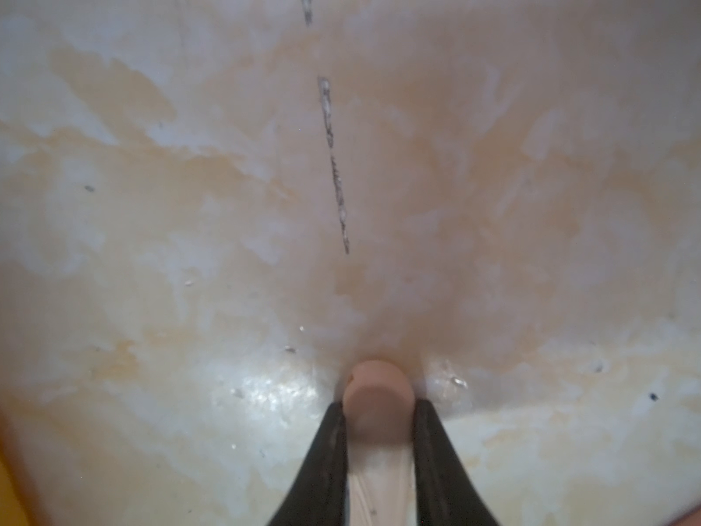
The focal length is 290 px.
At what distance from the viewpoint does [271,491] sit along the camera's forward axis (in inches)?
4.25

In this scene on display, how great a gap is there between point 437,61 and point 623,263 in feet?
0.25

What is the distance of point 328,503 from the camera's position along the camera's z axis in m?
0.07

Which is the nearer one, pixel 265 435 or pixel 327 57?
pixel 327 57

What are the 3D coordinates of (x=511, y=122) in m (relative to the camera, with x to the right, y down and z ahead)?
(0.042, -0.034, 0.073)

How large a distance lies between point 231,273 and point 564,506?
0.460 feet

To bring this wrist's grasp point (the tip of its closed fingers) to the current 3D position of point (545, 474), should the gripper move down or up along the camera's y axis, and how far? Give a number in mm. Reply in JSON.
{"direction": "down", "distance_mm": 21}

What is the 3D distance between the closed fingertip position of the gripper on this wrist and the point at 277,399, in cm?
3.3

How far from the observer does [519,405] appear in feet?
0.31

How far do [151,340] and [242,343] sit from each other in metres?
0.03

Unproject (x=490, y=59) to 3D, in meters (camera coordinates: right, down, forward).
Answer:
(0.035, -0.047, 0.070)

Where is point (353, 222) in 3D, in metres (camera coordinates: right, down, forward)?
(0.001, -0.011, 0.082)

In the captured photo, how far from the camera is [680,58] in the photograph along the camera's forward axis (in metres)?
0.07

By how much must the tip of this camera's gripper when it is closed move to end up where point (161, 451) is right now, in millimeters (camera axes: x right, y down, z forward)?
(-72, 10, 10)

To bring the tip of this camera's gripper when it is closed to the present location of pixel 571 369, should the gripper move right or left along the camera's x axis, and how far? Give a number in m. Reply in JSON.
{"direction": "right", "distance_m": 0.062}

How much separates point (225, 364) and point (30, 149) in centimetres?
7.2

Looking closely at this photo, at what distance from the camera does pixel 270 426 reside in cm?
10.1

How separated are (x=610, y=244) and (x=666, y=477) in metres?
0.09

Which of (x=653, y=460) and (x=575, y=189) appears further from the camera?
(x=653, y=460)

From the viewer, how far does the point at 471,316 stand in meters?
0.09

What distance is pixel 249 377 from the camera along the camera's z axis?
3.80 inches

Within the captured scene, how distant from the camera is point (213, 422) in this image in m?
0.10

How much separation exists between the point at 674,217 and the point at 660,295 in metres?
0.02

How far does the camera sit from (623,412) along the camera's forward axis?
92mm
